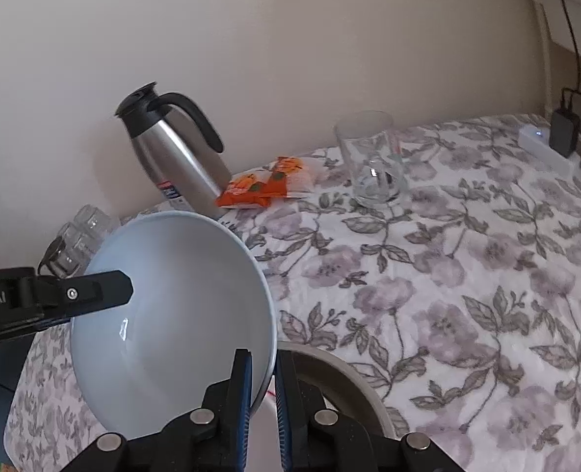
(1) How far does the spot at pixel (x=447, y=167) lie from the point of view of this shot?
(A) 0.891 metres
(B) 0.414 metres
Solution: B
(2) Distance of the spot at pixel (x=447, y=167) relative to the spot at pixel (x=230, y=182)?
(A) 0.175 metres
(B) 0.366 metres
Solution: B
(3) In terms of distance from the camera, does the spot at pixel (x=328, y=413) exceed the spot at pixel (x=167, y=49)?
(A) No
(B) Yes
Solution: A
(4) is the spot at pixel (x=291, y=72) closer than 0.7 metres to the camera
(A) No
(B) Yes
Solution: B
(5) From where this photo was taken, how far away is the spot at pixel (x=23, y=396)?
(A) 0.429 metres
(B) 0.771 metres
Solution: A
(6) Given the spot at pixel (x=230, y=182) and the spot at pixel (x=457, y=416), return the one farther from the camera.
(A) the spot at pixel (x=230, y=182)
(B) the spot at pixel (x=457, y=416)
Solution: A
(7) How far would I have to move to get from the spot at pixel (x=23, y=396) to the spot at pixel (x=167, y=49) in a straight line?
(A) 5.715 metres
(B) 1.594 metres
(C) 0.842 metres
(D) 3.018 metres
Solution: C
